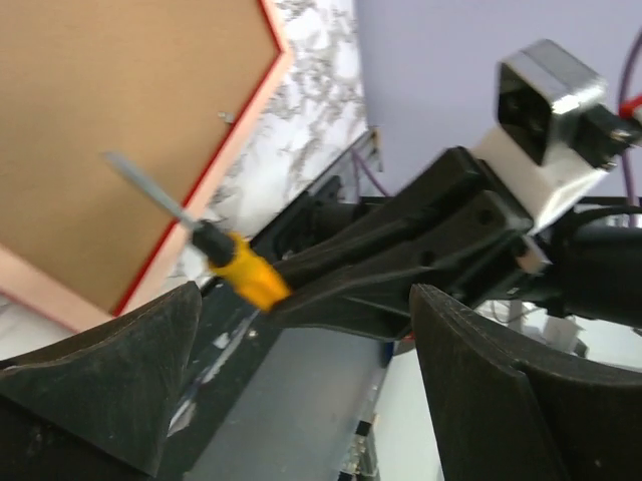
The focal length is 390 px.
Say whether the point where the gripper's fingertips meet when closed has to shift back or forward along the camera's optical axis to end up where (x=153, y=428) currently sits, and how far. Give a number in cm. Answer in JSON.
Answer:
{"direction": "back", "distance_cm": 4.0}

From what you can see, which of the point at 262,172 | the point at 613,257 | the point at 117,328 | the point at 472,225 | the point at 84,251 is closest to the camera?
the point at 117,328

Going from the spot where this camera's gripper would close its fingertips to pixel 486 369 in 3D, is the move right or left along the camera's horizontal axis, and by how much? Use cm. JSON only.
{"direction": "right", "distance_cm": 4.1}

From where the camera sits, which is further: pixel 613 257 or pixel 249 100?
pixel 249 100

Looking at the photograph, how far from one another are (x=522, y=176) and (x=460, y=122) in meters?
0.537

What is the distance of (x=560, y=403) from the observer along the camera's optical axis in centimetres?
5.8

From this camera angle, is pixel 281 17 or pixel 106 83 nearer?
pixel 106 83

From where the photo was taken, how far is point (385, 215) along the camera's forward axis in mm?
207

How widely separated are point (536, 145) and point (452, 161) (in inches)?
1.48

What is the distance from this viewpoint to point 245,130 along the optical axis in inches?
13.85

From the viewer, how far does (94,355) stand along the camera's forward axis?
82 mm

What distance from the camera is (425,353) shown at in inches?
5.30

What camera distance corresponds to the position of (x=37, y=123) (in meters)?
0.202

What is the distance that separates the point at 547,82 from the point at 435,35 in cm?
52.8

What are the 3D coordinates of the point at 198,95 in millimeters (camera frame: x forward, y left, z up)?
(305, 98, 117)

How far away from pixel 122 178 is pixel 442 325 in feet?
0.729

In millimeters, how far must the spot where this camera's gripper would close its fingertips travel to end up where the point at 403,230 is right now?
79

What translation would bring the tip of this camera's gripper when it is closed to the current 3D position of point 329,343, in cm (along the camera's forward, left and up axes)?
(47.5, -1.6, -13.7)

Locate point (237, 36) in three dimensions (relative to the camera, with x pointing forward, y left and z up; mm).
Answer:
(344, 76, 184)

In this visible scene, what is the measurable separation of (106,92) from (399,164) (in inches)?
23.74

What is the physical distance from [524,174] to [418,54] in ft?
1.727

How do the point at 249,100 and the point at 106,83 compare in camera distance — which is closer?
the point at 106,83

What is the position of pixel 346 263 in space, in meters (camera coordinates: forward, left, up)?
(0.208, -0.012, -0.009)

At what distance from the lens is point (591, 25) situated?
534mm

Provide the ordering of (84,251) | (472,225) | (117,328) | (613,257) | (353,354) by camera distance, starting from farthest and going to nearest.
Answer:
(353,354) > (84,251) > (613,257) > (472,225) > (117,328)

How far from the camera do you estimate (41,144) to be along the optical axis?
0.204 metres

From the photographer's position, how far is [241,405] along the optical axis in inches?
16.11
